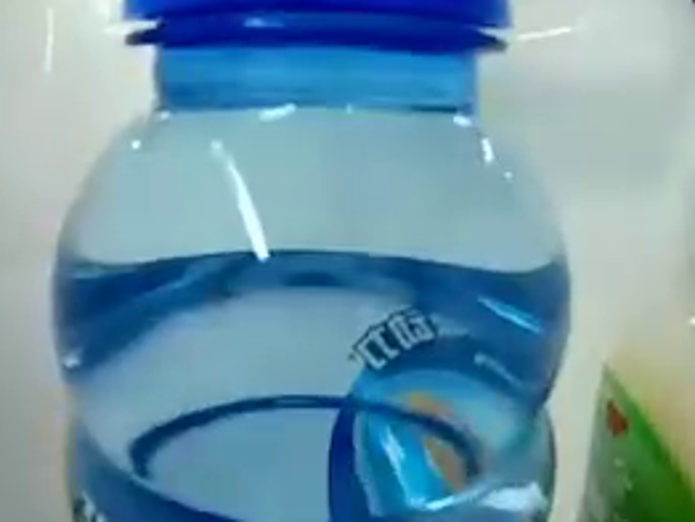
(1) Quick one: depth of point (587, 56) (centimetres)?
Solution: 12.7cm.
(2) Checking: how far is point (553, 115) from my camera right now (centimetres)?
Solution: 13.0cm.
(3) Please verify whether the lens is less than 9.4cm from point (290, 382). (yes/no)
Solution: Yes.
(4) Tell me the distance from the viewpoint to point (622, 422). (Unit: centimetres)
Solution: 9.6cm.
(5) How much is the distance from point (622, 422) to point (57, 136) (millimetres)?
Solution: 132mm.
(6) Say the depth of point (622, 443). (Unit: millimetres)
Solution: 95mm.
